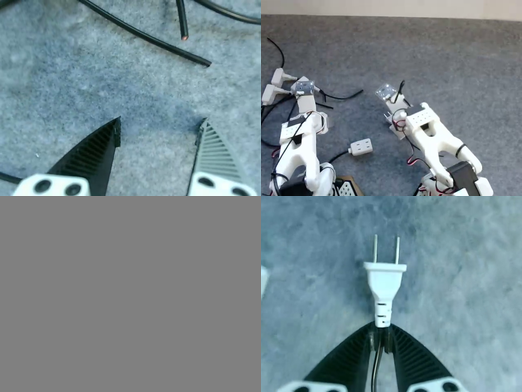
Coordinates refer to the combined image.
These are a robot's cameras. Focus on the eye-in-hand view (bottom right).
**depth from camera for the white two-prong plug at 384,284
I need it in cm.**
~10.8 centimetres

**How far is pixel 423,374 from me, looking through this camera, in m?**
~0.085 metres

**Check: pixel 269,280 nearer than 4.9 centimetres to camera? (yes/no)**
no

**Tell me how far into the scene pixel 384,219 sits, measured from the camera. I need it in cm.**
~11.3 centimetres

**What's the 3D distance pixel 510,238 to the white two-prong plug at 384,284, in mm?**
~86 millimetres

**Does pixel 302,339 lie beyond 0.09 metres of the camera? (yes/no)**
yes

